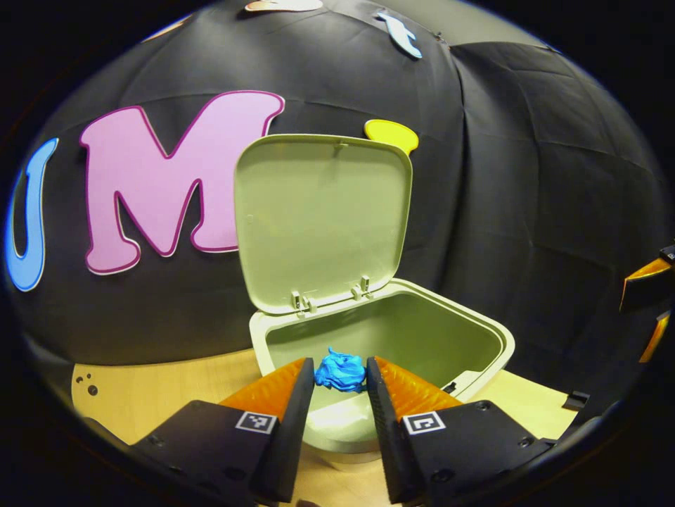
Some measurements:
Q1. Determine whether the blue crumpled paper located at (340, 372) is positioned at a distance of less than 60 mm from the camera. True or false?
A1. False

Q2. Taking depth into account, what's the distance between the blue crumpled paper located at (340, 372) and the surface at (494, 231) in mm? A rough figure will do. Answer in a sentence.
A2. The real-world distance between the blue crumpled paper located at (340, 372) and the surface at (494, 231) is approximately 715 mm.

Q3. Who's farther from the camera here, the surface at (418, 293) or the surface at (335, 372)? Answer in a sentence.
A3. From the camera's viewpoint, the farther of the surface at (418, 293) and the surface at (335, 372) is the surface at (418, 293).

